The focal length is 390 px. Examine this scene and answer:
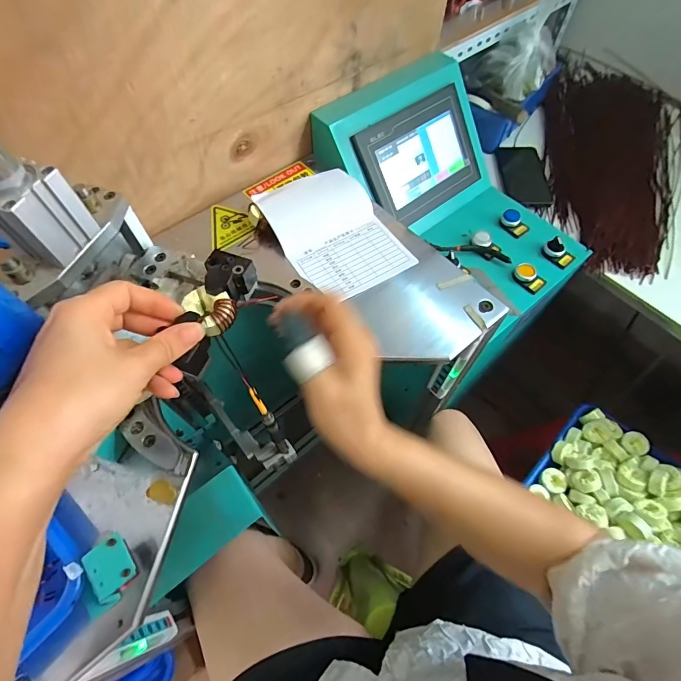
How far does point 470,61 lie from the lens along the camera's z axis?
0.747 meters

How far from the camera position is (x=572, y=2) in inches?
33.14

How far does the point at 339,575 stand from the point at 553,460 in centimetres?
60.1

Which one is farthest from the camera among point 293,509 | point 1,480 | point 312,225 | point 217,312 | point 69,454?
point 293,509

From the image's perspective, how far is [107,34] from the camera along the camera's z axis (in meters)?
0.333

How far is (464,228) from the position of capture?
24.67 inches

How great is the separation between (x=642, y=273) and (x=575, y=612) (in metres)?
0.546

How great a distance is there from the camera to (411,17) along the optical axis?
54.0 cm

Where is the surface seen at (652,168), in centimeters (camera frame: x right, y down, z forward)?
(60.0, -33.1, 74.7)

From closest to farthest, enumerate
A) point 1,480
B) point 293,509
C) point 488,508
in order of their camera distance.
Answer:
point 1,480
point 488,508
point 293,509

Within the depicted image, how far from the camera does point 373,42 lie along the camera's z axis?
1.715 ft

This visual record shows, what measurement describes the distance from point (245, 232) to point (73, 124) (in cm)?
20.1

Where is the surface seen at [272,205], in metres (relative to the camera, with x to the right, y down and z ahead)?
(-0.086, -0.171, 0.483)

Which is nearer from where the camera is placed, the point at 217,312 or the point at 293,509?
the point at 217,312

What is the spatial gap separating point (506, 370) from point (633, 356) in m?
0.368

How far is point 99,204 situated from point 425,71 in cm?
53.0

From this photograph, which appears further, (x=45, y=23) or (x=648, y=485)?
(x=648, y=485)

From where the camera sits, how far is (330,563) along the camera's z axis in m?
1.112

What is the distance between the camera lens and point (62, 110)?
34.7 centimetres

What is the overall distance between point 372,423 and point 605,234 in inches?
21.97

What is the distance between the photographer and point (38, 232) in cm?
25.2

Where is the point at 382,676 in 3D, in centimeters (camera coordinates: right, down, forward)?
(4.1, 33.1, 38.8)

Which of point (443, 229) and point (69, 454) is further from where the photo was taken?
point (443, 229)
